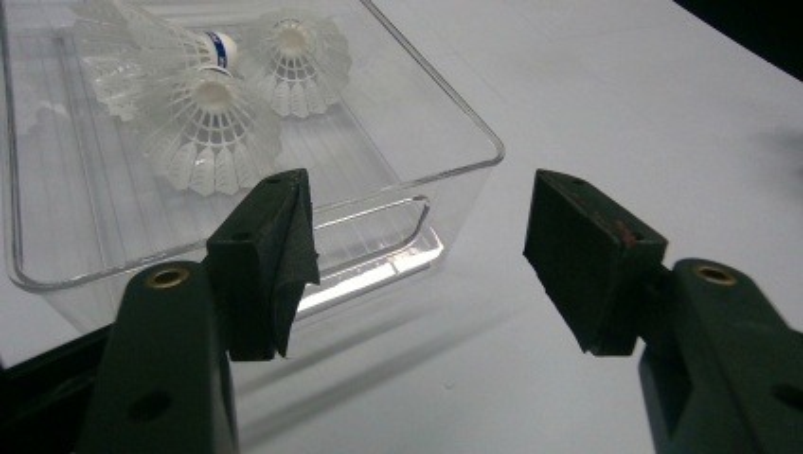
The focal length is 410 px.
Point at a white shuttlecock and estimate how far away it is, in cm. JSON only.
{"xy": [207, 123], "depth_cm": 22.3}
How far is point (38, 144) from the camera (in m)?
0.207
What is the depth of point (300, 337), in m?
0.174
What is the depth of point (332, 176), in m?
0.235
